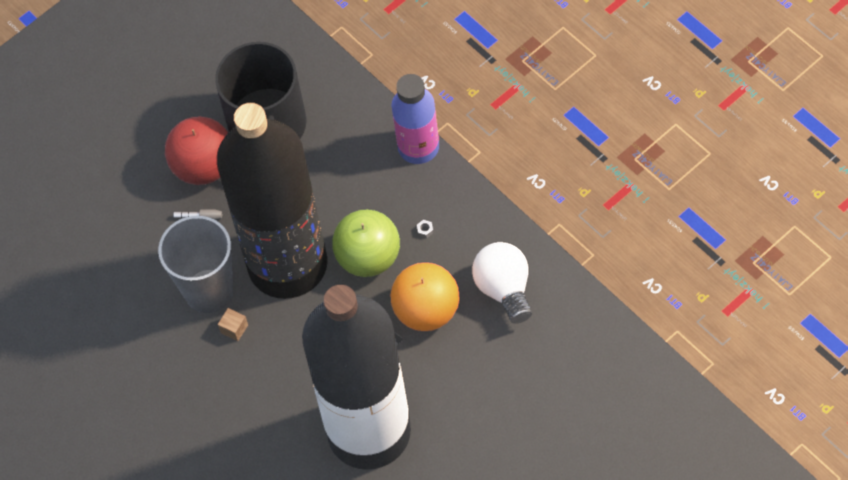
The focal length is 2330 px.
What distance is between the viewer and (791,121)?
3.48 metres

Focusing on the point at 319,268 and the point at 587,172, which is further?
the point at 587,172

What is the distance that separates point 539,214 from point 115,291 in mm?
1045

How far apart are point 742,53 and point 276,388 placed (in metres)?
1.33

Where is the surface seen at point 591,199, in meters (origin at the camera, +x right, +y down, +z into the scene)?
(0.248, -0.060, 3.439)

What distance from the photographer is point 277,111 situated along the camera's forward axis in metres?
2.51

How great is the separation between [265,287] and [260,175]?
0.773 feet

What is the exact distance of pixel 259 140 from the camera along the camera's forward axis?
2.26 m

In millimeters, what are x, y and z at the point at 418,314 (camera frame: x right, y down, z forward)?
(-6, 78, 2428)

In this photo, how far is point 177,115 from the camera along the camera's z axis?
262.1 centimetres

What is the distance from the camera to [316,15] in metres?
3.62

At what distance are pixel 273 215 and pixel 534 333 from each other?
1.057 feet

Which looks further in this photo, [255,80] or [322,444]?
[255,80]

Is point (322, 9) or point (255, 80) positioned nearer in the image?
point (255, 80)

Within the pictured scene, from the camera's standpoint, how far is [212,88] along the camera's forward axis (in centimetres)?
263.5

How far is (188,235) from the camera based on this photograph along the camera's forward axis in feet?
8.09

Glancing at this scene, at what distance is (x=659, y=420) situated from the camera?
241.2cm

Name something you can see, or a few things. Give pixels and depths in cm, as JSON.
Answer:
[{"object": "mug", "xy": [261, 84], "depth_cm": 261.5}, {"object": "plug", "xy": [205, 213], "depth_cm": 254.7}]
